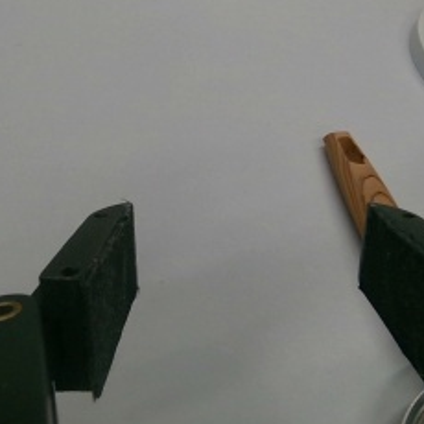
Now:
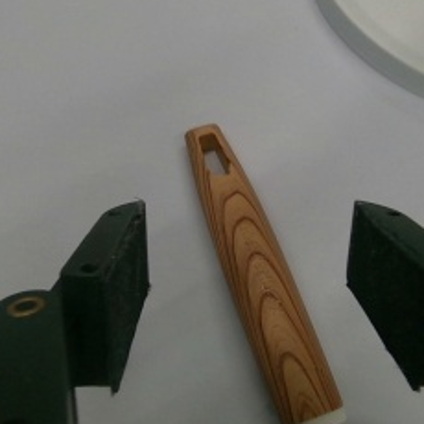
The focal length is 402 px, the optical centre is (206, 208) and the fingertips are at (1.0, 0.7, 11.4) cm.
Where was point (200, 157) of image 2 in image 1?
[339, 151]
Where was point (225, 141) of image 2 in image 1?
[357, 144]
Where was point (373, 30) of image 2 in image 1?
out of view
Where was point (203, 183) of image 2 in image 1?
[342, 168]
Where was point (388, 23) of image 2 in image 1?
out of view
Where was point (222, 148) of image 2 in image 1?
[356, 147]
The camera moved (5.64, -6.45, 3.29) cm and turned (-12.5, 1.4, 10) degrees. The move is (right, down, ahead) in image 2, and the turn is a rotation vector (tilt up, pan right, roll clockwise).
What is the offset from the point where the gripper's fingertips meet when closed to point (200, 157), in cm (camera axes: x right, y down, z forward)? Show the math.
Same point in image 1: (339, 151)
Lens distortion: small
With the camera's turn undone = (339, 151) rotated by (12.5, -1.4, -10) degrees = (316, 35)
Parallax in y = 35 - 157 = -122 px
Pixels from centre = 35 - 208 = -173 px
Depth = (focal length × move down - pixels from centre × move ahead) / parallax = (402 × (-6.45) - (-173) × 3.29) / (-122) = (-2592.9 - (-569.17)) / (-122) = -2023.73 / (-122) = 16.6 cm
Right of the camera = (x - centre x) × depth / focal length = (200 - 206) × 16.6 / 402 = -0.2 cm
Down from the camera = (y - centre y) × depth / focal length = (157 - 208) × 16.6 / 402 = -2.1 cm
Offset = (right, down, depth) - fingertips = (-0.2, -2.1, 16.6) - (1.0, 0.7, 11.4) = (-1.2, -2.8, 5.2) cm
Between the fingers? no
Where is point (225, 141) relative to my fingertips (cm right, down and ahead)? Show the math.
Same point in image 1: (357, 144)
Lens distortion: small
With the camera's turn undone = (357, 144) rotated by (12.5, -1.4, -10) degrees = (334, 24)
Parallax in y = 24 - 141 = -117 px
Pixels from centre = 24 - 208 = -184 px
Depth = (focal length × move down - pixels from centre × move ahead) / parallax = (402 × (-6.45) - (-184) × 3.29) / (-117) = (-2592.9 - (-605.36)) / (-117) = -1987.54 / (-117) = 17.0 cm
Right of the camera = (x - centre x) × depth / focal length = (225 - 206) × 17.0 / 402 = 0.8 cm
Down from the camera = (y - centre y) × depth / focal length = (141 - 208) × 17.0 / 402 = -2.8 cm
Offset = (right, down, depth) - fingertips = (0.8, -2.8, 17.0) - (1.0, 0.7, 11.4) = (-0.2, -3.5, 5.6) cm
Between the fingers? no
